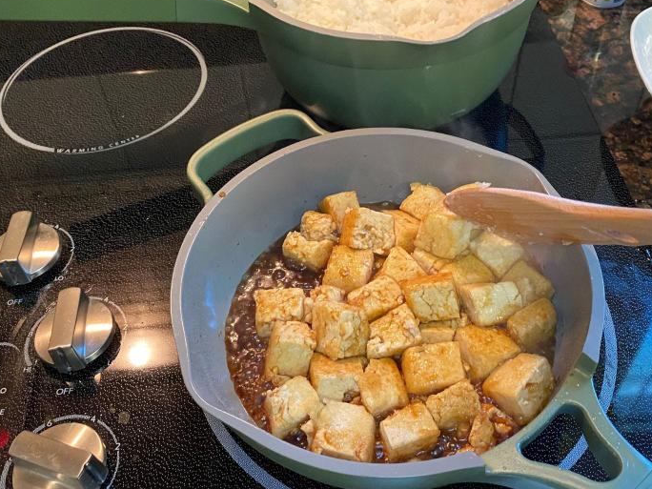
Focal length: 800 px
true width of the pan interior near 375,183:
239 millimeters
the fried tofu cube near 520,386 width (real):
32 millimeters
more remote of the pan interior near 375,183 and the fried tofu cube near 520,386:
the pan interior
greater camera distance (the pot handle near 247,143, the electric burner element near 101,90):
the electric burner element
